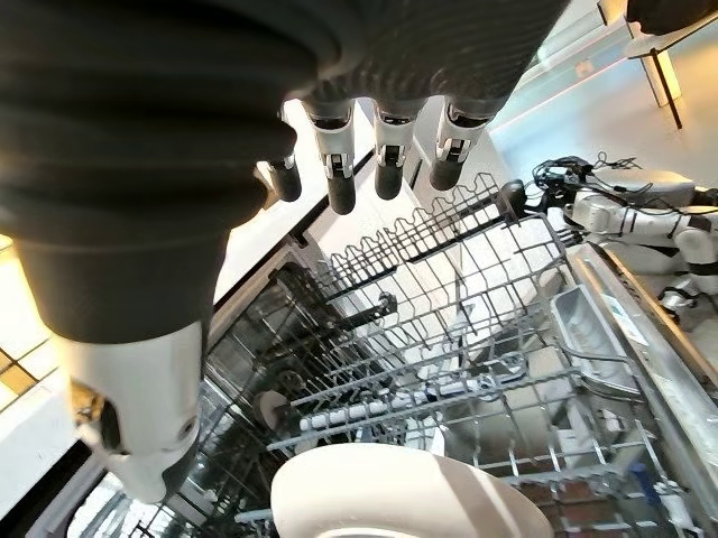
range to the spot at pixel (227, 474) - 18.1 in
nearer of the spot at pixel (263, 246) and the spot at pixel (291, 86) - the spot at pixel (291, 86)
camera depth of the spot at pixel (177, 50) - 1.8 in
